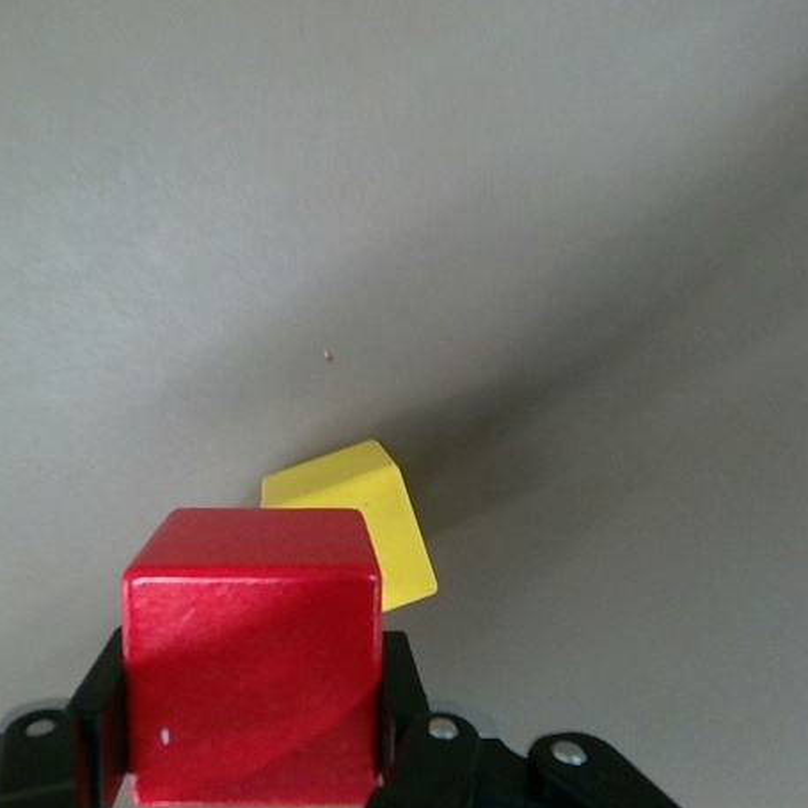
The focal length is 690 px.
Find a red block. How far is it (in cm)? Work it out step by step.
Position in the image: (251, 656)
Edge pixels: (123, 659), (380, 656)
Size in the image = sqrt((380 - 123)^2 + (659 - 656)^2) = 257 px
Physical size: about 5.1 cm
Distance from the camera = focal length * physical size / size in the image = 690 * 5.1 / 257 = 13.7 cm
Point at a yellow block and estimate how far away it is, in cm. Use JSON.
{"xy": [396, 526], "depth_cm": 24.1}
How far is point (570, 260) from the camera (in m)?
0.28
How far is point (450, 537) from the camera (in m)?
0.29
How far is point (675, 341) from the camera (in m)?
0.29
